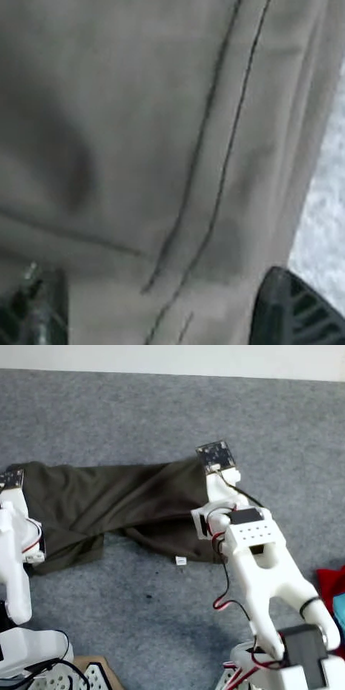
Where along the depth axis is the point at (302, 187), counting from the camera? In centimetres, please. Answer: Approx. 15.7 cm.
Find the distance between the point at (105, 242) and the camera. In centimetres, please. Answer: Approx. 14.9 cm.
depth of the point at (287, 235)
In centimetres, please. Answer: Approx. 15.5 cm.
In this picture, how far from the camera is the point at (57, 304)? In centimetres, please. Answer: Approx. 11.8 cm.
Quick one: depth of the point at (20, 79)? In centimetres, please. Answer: Approx. 15.1 cm.
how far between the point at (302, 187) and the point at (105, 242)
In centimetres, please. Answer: Approx. 4.5 cm.
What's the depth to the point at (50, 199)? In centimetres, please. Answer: Approx. 14.9 cm.
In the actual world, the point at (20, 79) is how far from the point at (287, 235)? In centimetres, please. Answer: Approx. 6.7 cm.
